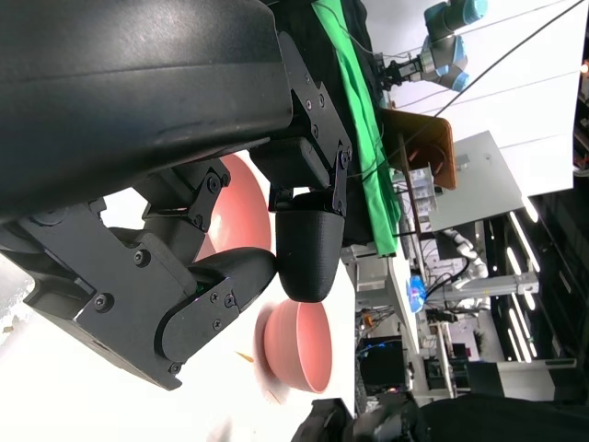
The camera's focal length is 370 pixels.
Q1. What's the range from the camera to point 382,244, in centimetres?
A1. I'd say 116.7 centimetres.

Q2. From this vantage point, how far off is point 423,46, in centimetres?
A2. 133.5 centimetres from the camera.

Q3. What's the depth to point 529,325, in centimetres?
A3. Point 529,325 sits about 466.8 centimetres away.

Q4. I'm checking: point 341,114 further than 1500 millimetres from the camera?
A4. No.

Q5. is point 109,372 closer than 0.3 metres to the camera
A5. Yes.

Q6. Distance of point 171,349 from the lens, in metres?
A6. The depth is 0.084 metres.

